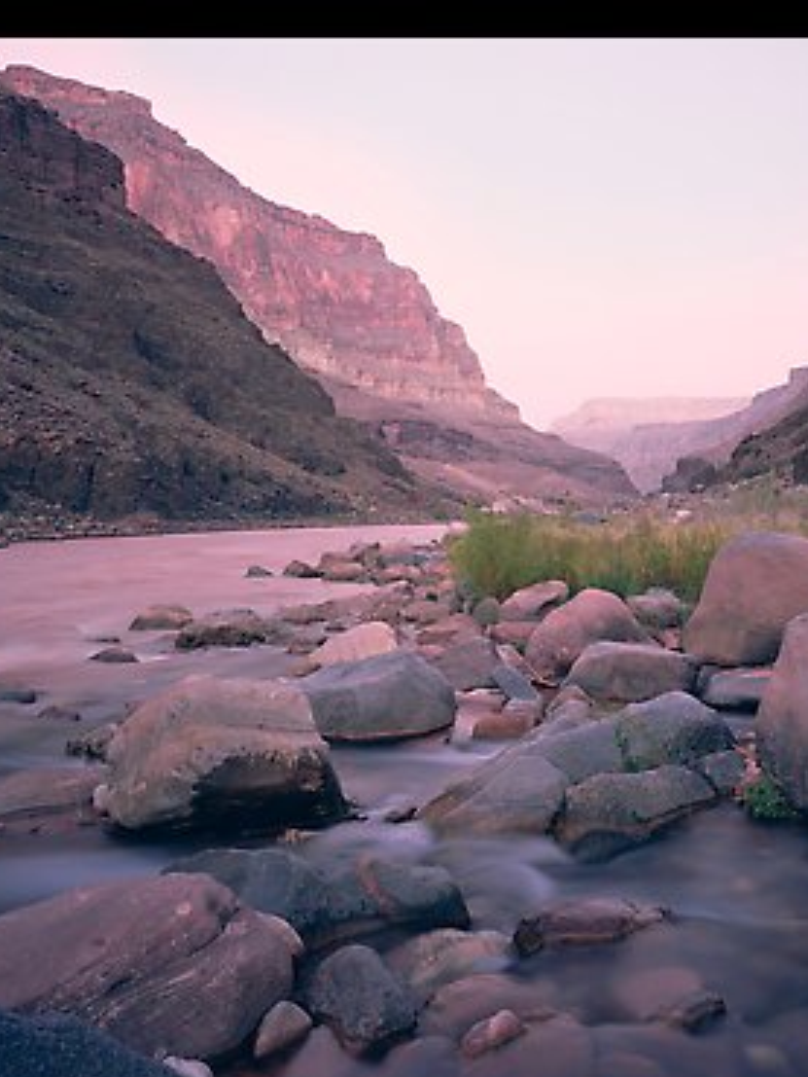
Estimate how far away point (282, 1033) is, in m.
2.712
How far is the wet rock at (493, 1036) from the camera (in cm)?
269.5
